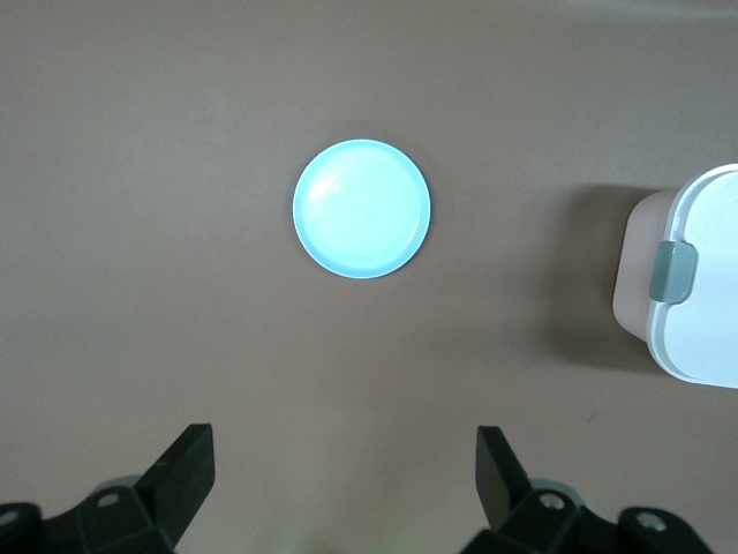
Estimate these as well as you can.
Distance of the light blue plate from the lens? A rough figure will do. ~24 inches.
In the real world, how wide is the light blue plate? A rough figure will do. ~7 inches.
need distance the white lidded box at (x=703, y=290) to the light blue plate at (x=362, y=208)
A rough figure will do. ~16 inches.
